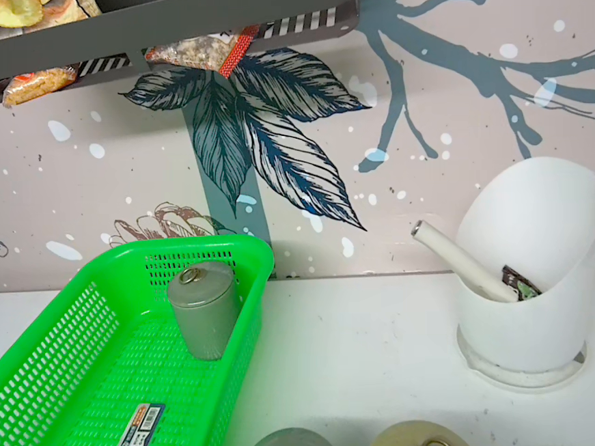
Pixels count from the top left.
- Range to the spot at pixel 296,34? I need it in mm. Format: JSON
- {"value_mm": 389}
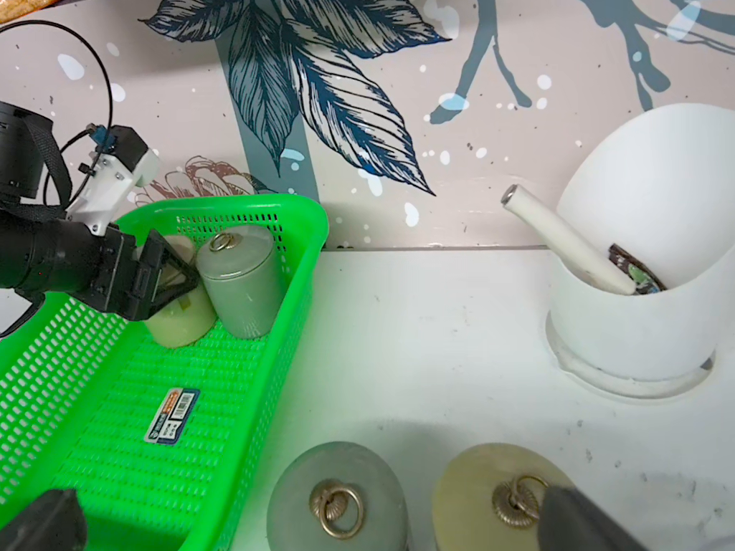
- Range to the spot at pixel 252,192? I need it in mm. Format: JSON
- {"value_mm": 615}
